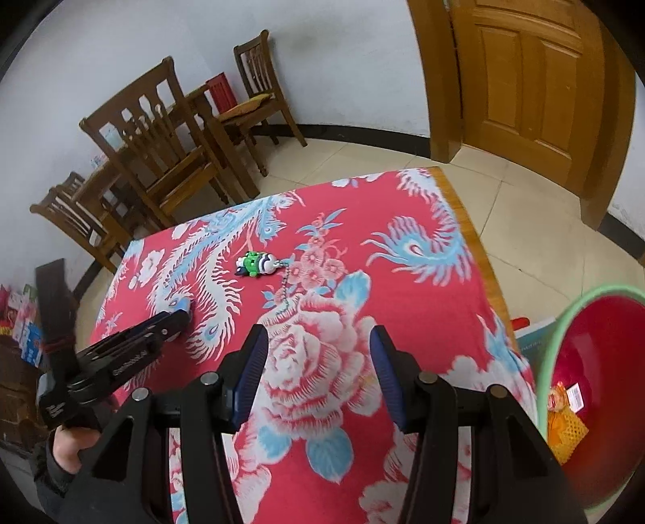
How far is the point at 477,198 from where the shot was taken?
0.919m

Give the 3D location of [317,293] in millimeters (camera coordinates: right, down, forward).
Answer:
(-3, 23, 211)

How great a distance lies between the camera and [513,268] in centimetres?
69.3

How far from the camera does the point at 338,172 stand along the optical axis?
4.340 feet

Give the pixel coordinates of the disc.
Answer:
[184, 303]

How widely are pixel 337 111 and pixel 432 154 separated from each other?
0.663 meters

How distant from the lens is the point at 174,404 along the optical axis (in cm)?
6.5

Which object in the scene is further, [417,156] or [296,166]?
[296,166]

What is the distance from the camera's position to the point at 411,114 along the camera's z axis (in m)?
1.040

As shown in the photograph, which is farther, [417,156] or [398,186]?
[417,156]

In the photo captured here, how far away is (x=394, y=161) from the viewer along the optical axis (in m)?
1.236

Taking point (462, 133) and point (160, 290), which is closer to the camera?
point (160, 290)

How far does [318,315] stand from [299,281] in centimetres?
4.1

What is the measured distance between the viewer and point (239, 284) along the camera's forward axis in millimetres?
245

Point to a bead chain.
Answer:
[288, 274]

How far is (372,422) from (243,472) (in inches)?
4.17

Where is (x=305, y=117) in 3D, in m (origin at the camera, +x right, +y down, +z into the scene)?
(-0.105, -1.077, 1.553)

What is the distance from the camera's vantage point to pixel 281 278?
23.3 cm

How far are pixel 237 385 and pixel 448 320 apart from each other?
0.150 meters
